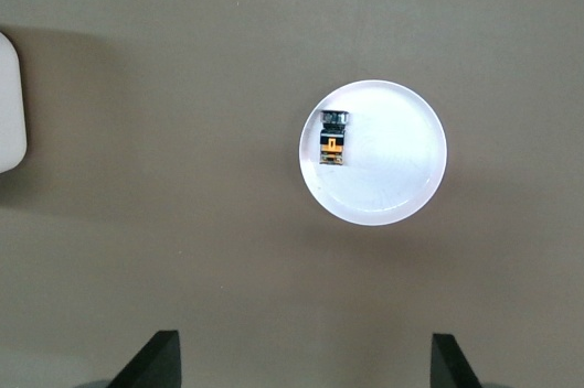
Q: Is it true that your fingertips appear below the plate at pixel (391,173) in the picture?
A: yes
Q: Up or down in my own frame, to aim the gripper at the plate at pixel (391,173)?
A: up
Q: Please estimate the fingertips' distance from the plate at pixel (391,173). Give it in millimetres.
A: 404 millimeters
